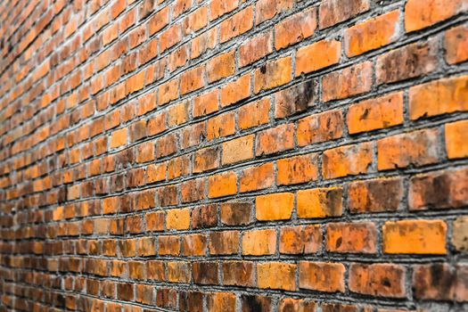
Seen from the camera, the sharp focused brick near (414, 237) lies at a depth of 7 ft.
